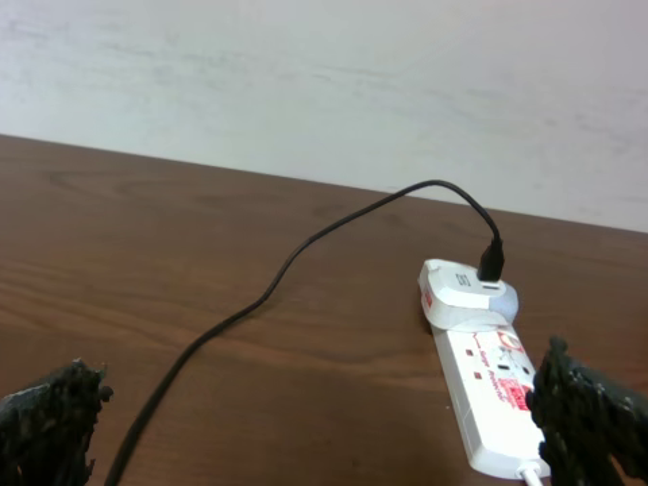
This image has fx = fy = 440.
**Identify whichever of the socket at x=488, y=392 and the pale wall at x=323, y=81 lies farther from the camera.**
pale wall

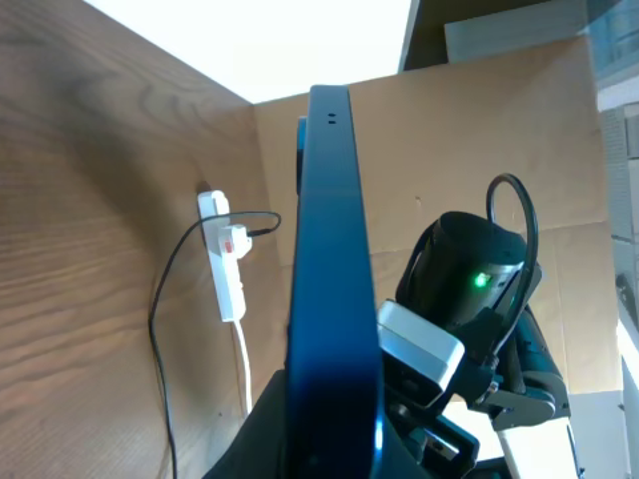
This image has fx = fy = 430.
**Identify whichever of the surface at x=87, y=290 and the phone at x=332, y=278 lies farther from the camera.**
surface at x=87, y=290

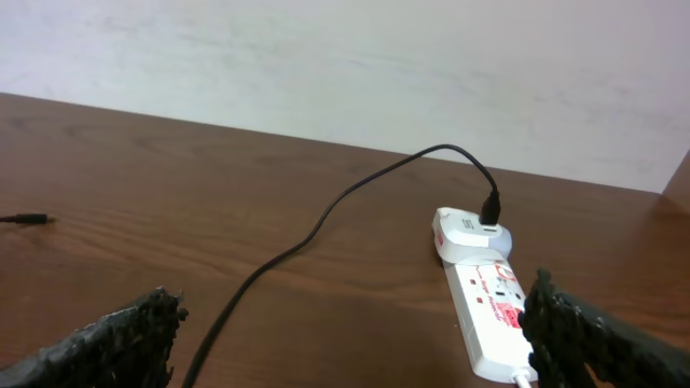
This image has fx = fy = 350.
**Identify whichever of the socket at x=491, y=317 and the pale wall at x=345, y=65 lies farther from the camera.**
pale wall

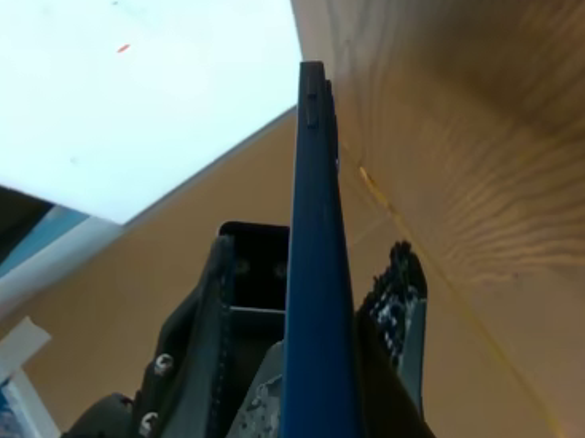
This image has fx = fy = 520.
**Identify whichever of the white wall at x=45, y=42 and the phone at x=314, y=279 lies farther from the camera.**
white wall

